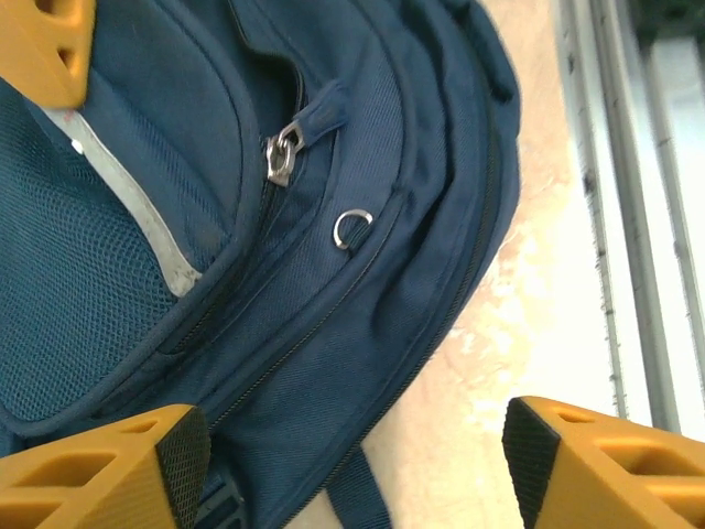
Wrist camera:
1. If the white reflective strip were shoved straight toward the metal zip slider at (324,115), which way would it slide in the camera's view, left or right?
Right
2. Moving a pointer leftward across the image, is the metal zip slider reached after the white reflective strip?
No
